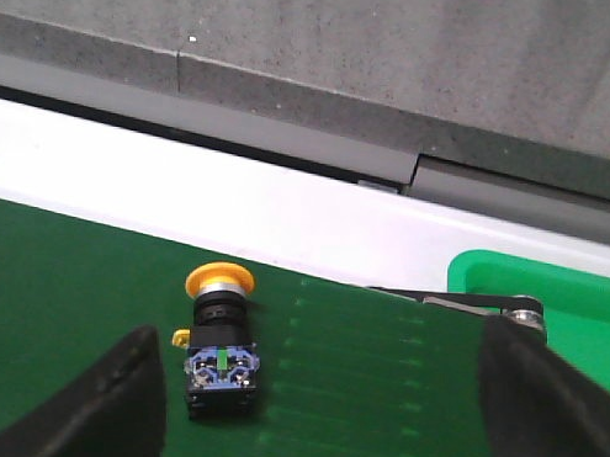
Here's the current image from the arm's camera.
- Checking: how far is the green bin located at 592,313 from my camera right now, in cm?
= 48.1
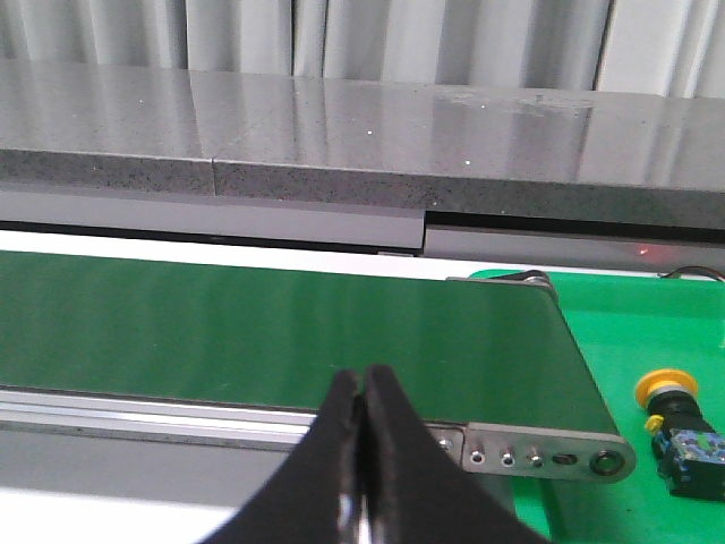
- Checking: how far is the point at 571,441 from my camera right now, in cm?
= 26.7
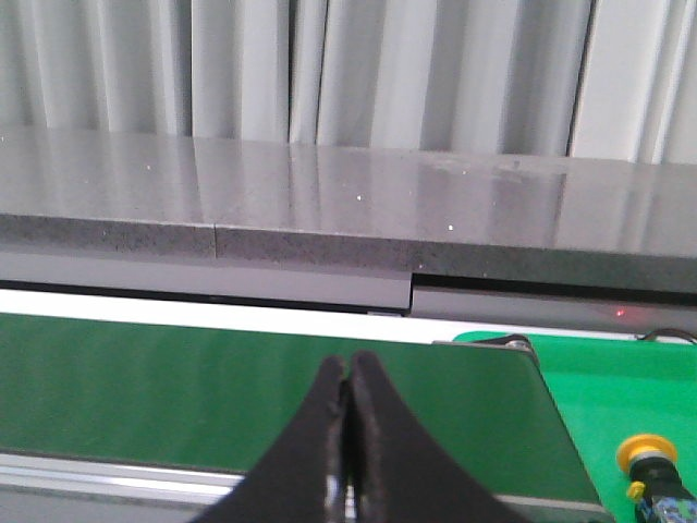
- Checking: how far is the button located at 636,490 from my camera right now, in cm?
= 34.5
